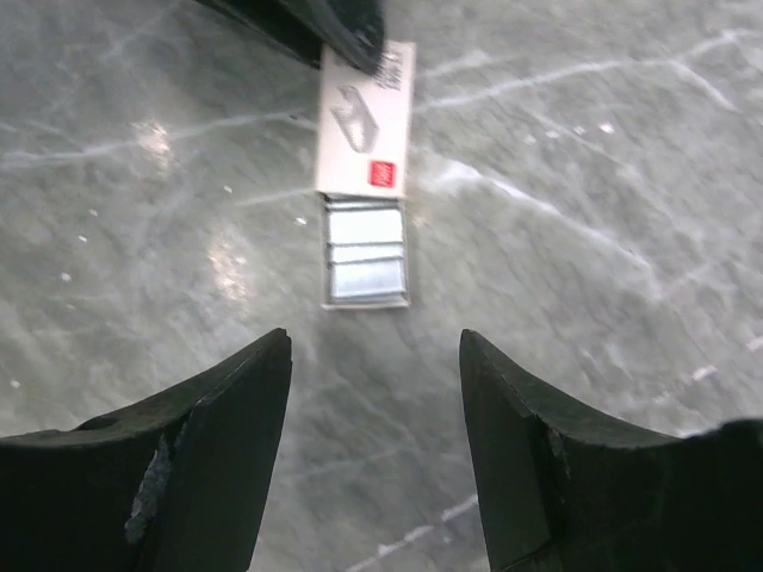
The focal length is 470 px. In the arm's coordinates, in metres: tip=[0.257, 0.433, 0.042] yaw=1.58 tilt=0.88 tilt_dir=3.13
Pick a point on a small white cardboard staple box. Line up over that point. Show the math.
Small white cardboard staple box: at (364, 124)
Where the gripper would land: (375, 333)
Error right in the image: about -0.003 m
Error up in the image: about 0.073 m
Image right, in the arm's axes = (cos(yaw), sin(yaw)) = (cos(1.58), sin(1.58)) = (-0.009, 1.000)
Image up, in the arm's axes = (-sin(yaw), cos(yaw)) = (-1.000, -0.009)
Move = error right * image right + error up * image up = -0.003 * (-0.009, 1.000) + 0.073 * (-1.000, -0.009) = (-0.073, -0.004) m
Target = tip + move = (0.257, 0.433) + (-0.073, -0.004) = (0.184, 0.429) m
Length of the move = sqrt((-0.073)^2 + (-0.004)^2) = 0.073 m
Lined up already (within 0.02 m)? 0.073 >= 0.02, so no
